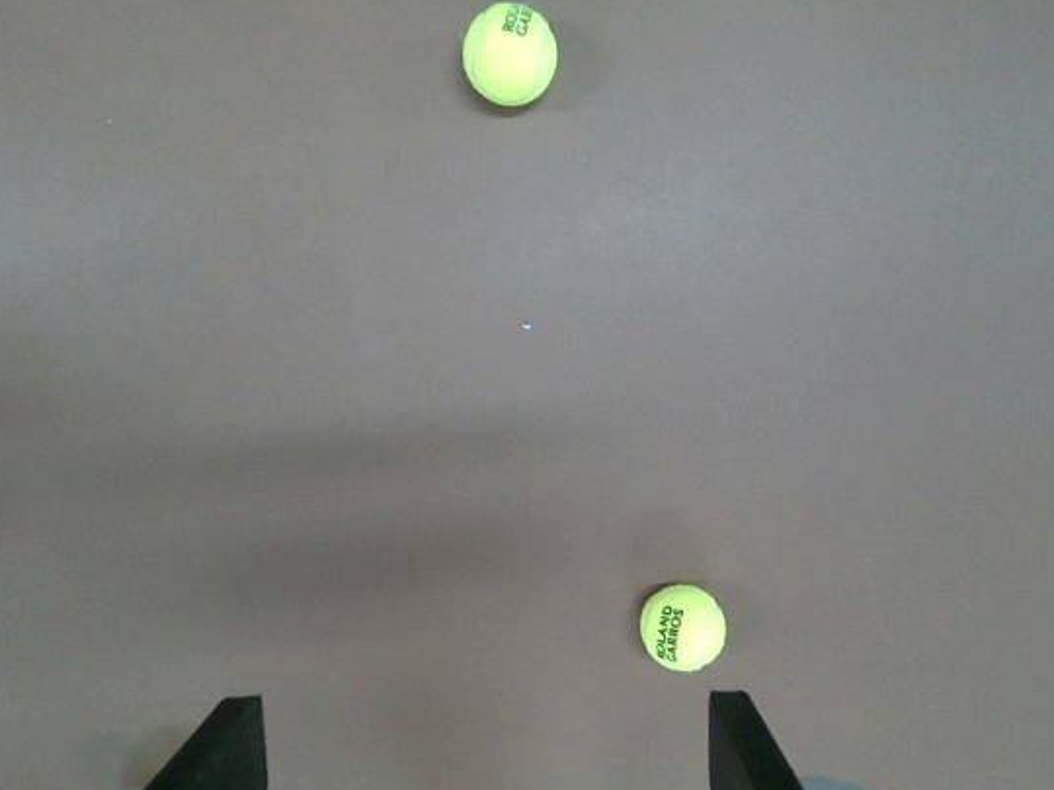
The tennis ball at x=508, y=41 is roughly 2.6in across.
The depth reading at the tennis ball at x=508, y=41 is 20.6in.
